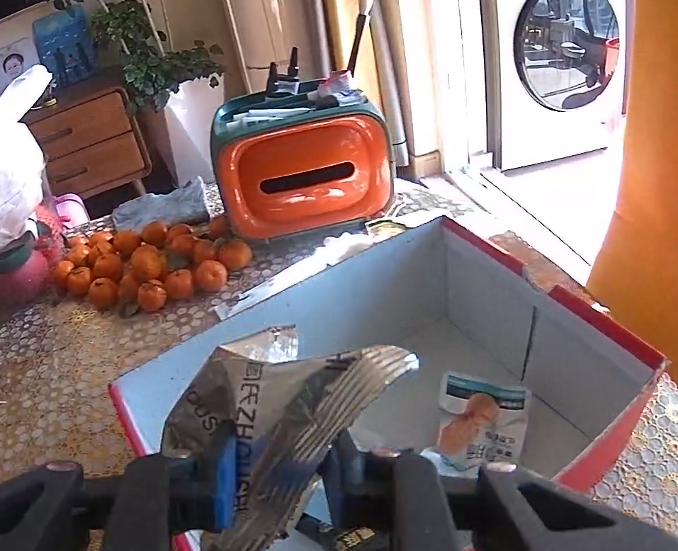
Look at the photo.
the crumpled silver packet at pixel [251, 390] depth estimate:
12.5 centimeters
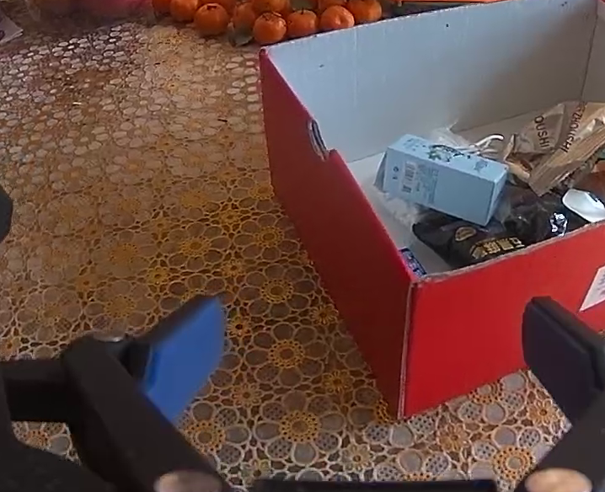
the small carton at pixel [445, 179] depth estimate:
35.7 centimeters
